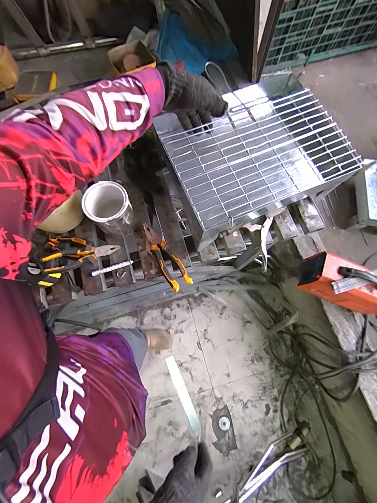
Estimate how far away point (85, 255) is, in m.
0.496
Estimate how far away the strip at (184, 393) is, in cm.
120.3
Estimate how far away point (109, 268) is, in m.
0.524
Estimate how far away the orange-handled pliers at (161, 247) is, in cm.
52.8
